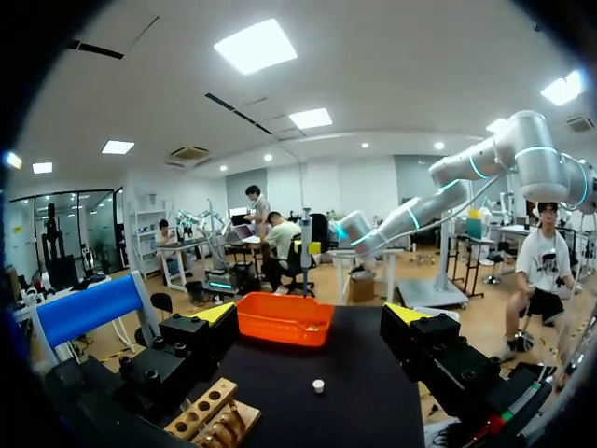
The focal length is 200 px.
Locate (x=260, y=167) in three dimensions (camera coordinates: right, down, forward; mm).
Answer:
(-1412, -1968, 5610)

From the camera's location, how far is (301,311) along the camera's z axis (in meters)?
0.61

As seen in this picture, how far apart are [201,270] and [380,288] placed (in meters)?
3.69

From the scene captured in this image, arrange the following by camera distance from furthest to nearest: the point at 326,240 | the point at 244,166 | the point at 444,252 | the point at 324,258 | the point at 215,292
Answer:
the point at 244,166 > the point at 324,258 > the point at 215,292 > the point at 444,252 > the point at 326,240

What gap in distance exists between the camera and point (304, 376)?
1.190 ft

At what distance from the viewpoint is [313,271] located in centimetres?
361.6

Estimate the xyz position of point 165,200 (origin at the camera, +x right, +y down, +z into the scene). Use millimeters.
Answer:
(-3603, -836, 4035)

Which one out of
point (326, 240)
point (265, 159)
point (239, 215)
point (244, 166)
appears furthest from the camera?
point (239, 215)

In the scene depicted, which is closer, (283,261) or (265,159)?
(283,261)

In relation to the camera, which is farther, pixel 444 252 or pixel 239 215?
pixel 239 215

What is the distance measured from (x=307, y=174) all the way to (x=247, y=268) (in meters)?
3.42

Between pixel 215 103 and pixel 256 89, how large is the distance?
0.58 meters

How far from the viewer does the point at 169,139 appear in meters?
2.55

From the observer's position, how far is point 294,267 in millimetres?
2332

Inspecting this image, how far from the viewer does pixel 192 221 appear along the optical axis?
255.1 centimetres

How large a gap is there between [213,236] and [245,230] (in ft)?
1.77

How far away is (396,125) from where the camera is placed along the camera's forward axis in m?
3.04

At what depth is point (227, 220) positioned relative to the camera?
10.603ft

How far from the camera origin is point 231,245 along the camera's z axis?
241.0 centimetres

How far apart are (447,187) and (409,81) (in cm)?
212.6

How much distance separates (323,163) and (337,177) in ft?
1.77

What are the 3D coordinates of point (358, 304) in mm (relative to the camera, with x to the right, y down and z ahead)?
(603, 850, 2196)

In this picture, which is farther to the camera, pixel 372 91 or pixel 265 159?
pixel 265 159
